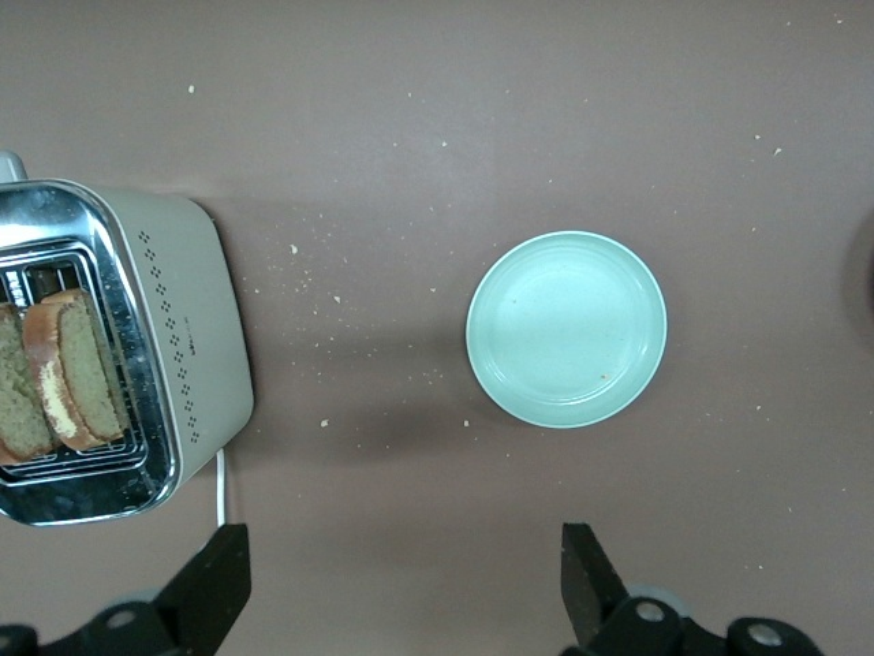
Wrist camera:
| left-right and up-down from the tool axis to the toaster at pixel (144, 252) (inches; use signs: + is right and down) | (-8.1, -4.0) |
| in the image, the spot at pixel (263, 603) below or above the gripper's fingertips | below |
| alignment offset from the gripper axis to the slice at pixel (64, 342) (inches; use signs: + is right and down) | (-8.8, -1.7) |
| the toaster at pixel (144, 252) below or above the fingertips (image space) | above |
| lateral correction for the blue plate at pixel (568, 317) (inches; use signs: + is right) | 5.5 |
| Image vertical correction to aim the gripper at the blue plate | up |
